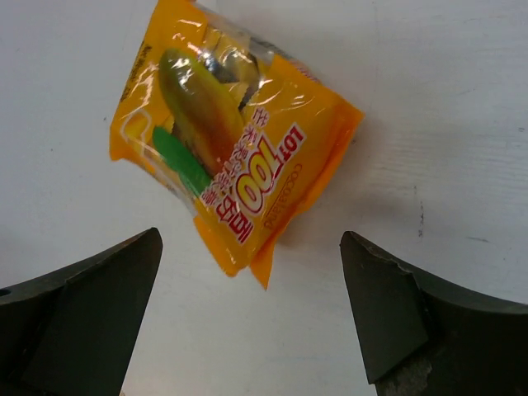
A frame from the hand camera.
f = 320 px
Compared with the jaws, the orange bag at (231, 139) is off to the left.
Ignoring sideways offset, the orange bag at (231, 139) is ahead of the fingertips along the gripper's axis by 6.9cm.
